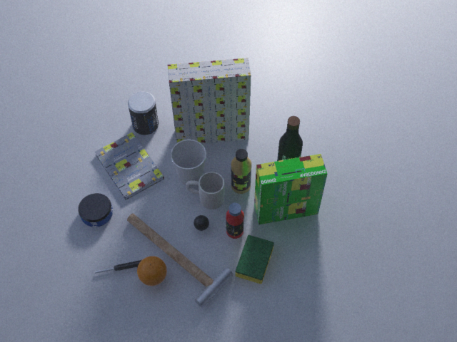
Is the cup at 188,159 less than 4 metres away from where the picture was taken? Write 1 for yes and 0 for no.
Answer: 1
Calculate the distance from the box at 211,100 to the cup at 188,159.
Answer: 0.2 metres
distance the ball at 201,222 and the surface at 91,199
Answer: 0.3 metres
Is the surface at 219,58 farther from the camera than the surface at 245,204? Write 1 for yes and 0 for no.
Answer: 1
